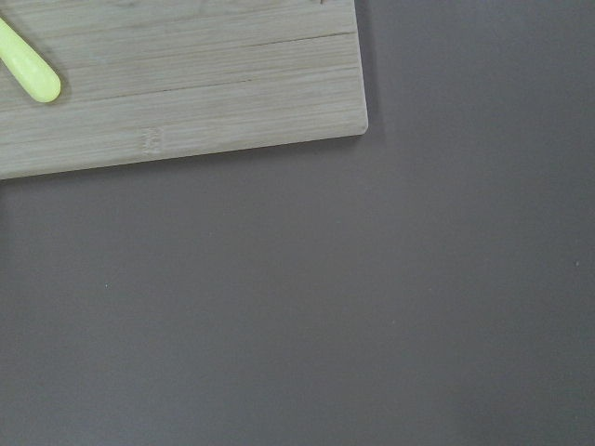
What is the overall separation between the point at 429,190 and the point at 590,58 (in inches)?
5.64

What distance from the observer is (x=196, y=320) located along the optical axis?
0.992 ft

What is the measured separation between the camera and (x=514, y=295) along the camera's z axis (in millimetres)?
300

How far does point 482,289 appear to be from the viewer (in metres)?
0.300

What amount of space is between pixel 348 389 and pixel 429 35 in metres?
0.251

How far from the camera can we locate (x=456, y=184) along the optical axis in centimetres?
29.8

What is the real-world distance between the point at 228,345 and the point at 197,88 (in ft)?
0.574

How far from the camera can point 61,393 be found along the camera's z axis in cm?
30.5

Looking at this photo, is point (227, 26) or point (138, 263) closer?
point (227, 26)

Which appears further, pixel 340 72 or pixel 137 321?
pixel 137 321

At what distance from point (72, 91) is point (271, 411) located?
0.836 feet

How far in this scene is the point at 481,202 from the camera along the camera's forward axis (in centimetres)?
29.8

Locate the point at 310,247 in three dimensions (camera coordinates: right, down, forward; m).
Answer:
(0.008, 0.015, 0.300)

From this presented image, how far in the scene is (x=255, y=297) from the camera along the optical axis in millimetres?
301

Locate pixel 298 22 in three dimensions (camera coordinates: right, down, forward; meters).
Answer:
(0.001, -0.132, 0.280)

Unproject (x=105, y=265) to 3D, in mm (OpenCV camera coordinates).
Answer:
(-134, 28, 302)

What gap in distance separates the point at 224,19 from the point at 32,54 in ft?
0.410

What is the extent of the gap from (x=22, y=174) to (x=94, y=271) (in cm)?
8.0

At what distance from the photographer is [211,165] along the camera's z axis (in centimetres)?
29.9

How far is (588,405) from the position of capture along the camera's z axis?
0.302 metres
